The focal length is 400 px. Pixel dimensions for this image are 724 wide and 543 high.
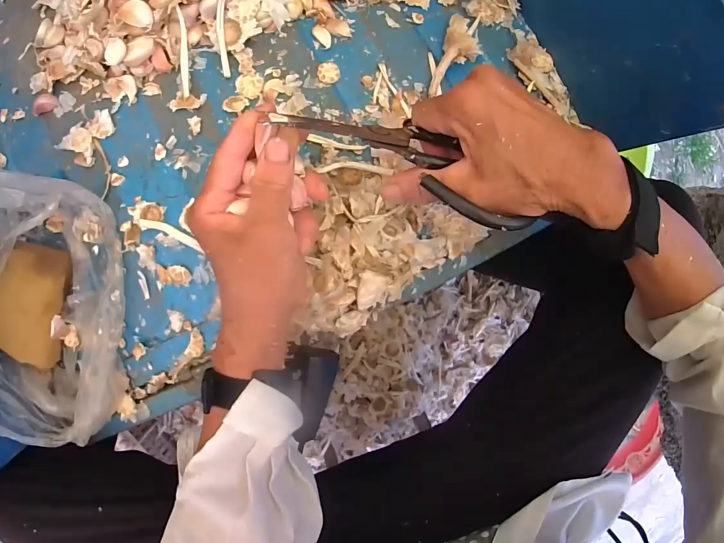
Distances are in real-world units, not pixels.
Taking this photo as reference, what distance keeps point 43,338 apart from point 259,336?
7.61 inches

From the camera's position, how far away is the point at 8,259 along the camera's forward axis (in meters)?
0.225

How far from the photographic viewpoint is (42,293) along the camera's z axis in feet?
0.790

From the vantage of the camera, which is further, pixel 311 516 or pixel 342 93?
pixel 342 93

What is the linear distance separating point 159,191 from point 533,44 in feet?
1.264

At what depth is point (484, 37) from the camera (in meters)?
0.324

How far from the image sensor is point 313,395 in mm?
280

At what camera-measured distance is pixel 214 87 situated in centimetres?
28.9

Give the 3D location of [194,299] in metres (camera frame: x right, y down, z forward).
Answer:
(-0.133, 0.023, 0.297)

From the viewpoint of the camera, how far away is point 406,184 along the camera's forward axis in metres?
0.231

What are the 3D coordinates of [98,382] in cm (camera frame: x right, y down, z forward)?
(-19.6, 8.7, 24.4)

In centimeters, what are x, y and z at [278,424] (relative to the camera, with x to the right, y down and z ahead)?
(-4.9, 9.5, 22.9)

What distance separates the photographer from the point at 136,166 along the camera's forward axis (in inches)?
11.04

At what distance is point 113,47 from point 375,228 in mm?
264

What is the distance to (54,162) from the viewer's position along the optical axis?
0.864 ft

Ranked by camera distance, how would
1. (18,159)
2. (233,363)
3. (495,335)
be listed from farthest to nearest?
(495,335)
(18,159)
(233,363)

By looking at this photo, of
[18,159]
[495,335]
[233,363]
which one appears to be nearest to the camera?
[233,363]

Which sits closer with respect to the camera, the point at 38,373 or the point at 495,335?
the point at 38,373

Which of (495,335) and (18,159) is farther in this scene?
(495,335)

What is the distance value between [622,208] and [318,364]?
226 mm

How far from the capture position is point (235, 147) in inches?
8.47

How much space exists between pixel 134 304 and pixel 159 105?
0.171 m

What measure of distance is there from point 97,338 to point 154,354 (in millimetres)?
52
